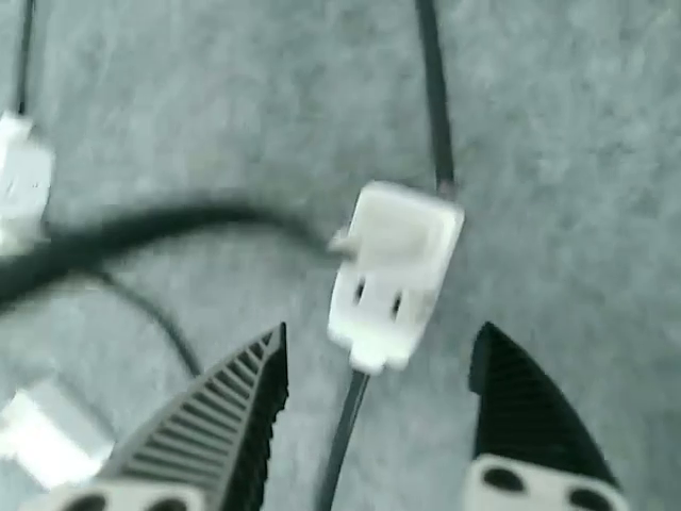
point [19, 68] depth from viewpoint: 22.2 centimetres.
nearer item, point [576, 64] vs point [256, 94]: Point [576, 64].
Euclidean distance point [607, 368] to point [579, 75]: 8.7 centimetres.
viewer distance to point [145, 259]: 20.9 centimetres.
point [607, 368] z-depth: 14.5 centimetres.
camera depth of point [579, 75]: 13.8 centimetres.
range to point [485, 363]: 10.8 centimetres.
distance between point [576, 64] and point [145, 259]: 17.7 centimetres.
